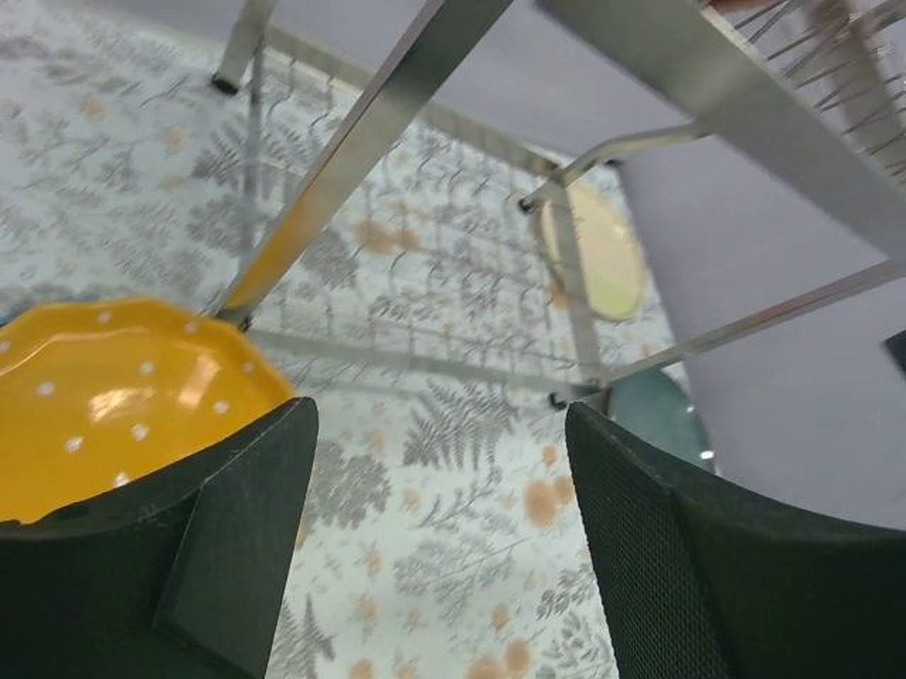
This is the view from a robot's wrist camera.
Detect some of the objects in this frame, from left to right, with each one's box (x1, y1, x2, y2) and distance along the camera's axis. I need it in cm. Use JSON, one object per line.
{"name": "yellow bowl", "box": [0, 297, 294, 523], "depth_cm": 30.3}
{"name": "metal dish rack", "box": [212, 0, 906, 407], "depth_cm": 42.6}
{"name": "beige plate", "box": [539, 184, 647, 320], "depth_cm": 78.9}
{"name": "dark green bowl", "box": [603, 371, 715, 471], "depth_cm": 70.4}

